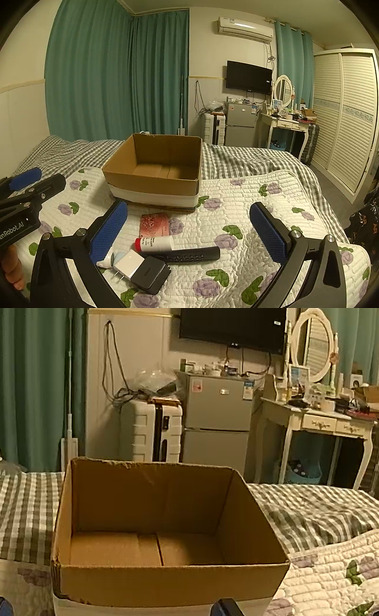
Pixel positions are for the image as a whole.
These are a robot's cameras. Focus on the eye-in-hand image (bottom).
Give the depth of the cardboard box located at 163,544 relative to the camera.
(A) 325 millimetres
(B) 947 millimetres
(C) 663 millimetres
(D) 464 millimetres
D
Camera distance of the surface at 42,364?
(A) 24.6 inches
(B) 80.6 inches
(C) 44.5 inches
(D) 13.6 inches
B
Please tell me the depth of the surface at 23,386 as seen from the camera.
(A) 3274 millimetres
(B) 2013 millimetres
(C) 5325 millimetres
B
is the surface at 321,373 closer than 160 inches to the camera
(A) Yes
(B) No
A
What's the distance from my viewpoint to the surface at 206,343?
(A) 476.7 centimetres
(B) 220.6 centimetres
B
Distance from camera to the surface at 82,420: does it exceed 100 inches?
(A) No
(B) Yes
A
